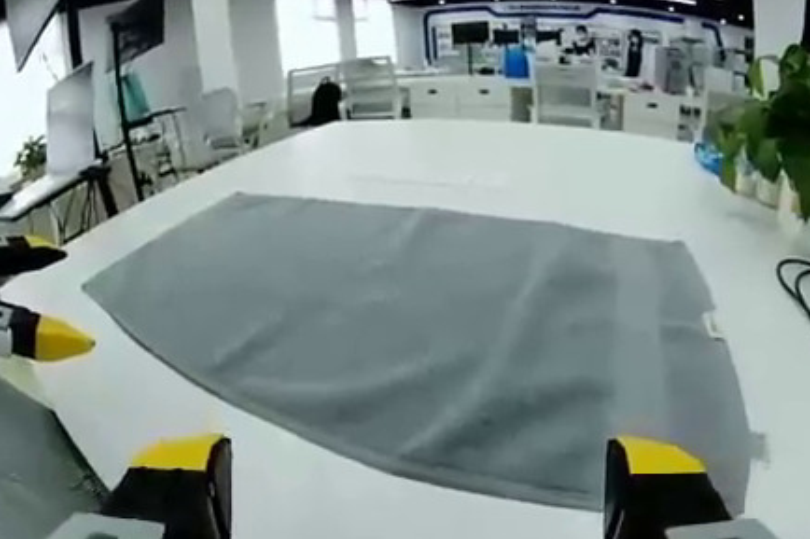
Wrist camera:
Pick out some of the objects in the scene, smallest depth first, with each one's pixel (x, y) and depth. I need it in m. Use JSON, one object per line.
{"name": "gray cloth", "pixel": [482, 355], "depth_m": 0.276}
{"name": "white cabinet", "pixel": [657, 114], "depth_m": 2.069}
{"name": "white office chair", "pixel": [562, 94], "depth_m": 2.367}
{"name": "white cabinet", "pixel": [463, 97], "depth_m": 2.663}
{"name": "white office chair", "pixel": [372, 86], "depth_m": 2.879}
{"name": "white office chair", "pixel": [221, 110], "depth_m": 3.168}
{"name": "white office chair", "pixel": [256, 118], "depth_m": 3.469}
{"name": "black monitor", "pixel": [473, 32], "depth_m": 5.115}

